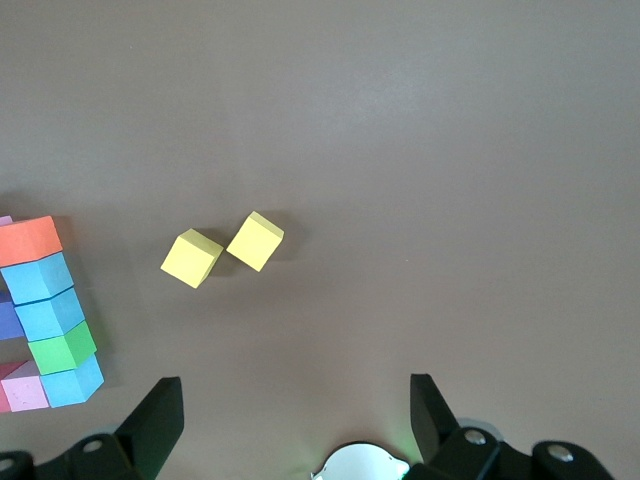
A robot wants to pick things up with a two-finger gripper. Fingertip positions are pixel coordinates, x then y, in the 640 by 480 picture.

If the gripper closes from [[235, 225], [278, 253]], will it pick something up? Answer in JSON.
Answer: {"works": true}

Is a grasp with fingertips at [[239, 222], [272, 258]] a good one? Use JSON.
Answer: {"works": true}

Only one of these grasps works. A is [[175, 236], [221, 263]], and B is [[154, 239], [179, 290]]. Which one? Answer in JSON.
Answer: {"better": "A", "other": "slips"}

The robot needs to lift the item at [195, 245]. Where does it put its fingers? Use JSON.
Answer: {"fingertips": [[171, 243], [217, 270]]}

